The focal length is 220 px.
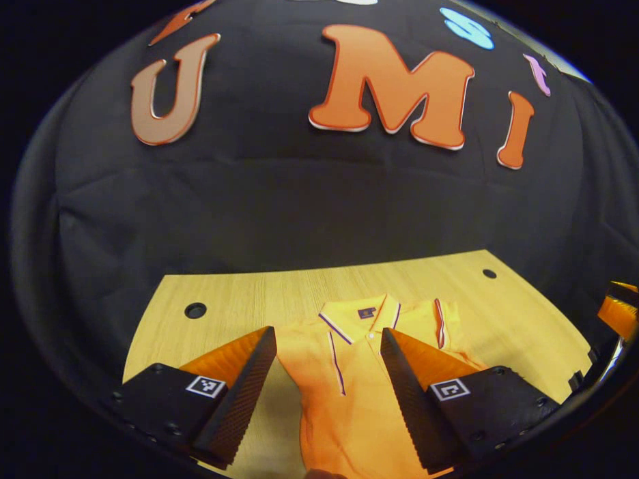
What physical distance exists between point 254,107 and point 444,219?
24.31 inches

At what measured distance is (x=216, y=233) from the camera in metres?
0.49

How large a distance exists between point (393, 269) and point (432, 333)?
0.892ft

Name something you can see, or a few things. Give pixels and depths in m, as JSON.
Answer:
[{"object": "shirt", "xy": [345, 374], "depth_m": 0.309}, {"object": "table", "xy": [223, 307], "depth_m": 0.454}, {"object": "small dark label", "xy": [366, 313], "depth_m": 0.452}]

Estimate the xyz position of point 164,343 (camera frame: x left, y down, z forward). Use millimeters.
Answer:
(328, 242, 320)

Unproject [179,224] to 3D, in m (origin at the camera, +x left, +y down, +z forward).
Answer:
(0.340, -0.043, 0.450)

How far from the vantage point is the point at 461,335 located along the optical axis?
0.36 meters

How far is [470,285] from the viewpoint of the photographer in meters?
0.52

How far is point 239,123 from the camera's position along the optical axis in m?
0.35

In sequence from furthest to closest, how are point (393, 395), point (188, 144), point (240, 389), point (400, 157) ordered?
point (400, 157) > point (188, 144) > point (393, 395) > point (240, 389)

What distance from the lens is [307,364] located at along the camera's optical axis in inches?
12.99

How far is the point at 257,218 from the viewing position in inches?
19.17

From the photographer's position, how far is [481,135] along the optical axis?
1.396 feet

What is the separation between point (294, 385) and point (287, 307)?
0.21 metres

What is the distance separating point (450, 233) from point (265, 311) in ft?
2.05

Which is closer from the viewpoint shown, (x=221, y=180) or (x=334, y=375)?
(x=334, y=375)

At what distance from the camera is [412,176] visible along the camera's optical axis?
19.06 inches

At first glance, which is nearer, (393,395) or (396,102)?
(393,395)
